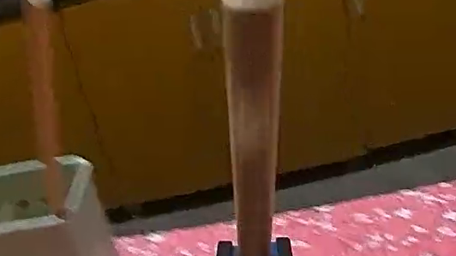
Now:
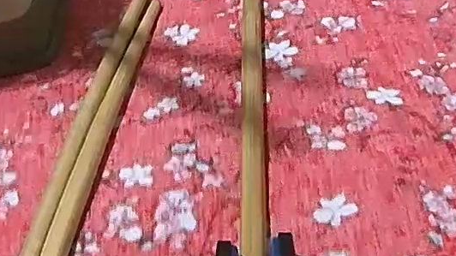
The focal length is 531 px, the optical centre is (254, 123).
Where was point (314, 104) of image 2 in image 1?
out of view
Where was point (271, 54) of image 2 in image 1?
out of view
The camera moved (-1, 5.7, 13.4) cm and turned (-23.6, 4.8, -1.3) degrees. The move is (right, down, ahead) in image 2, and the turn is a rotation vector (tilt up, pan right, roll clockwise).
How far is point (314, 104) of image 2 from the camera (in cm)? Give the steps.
In image 1: out of view, so can't triangulate
Depth by eye ≈ 16.2 cm
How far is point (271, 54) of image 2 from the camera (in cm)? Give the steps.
In image 1: out of view, so can't triangulate
Depth by eye ≈ 17.9 cm
